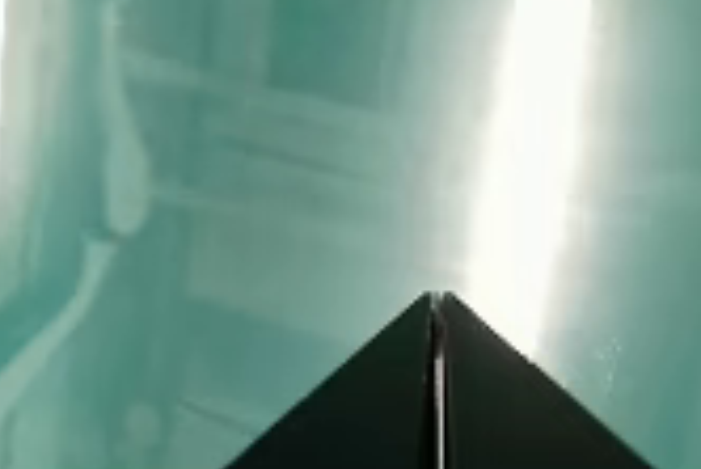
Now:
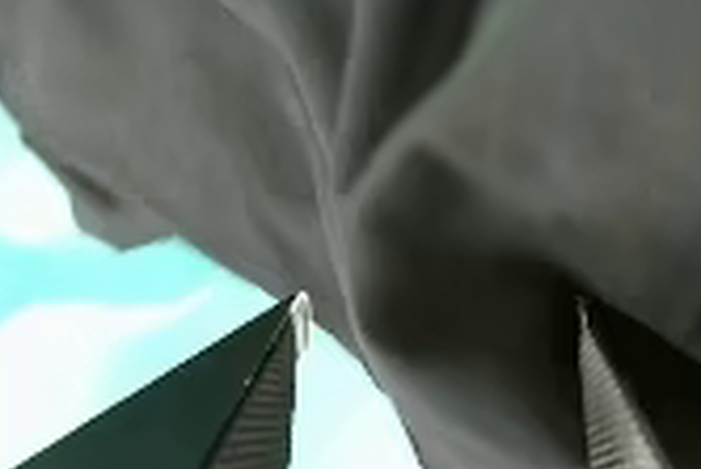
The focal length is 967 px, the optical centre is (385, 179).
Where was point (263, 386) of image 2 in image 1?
on the gripper
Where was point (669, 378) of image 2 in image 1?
on the gripper
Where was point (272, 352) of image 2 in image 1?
on the gripper
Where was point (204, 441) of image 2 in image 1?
on the gripper
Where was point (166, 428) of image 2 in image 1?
on the gripper
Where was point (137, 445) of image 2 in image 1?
on the gripper
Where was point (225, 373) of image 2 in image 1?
on the gripper
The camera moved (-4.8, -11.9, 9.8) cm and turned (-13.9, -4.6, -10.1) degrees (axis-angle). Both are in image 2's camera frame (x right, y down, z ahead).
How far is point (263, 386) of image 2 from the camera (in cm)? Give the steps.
In image 1: it moves with the camera, so can't triangulate
Estimated depth ≈ 13.8 cm
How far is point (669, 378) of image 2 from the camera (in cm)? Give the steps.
In image 1: it moves with the camera, so can't triangulate
Estimated depth ≈ 13.0 cm
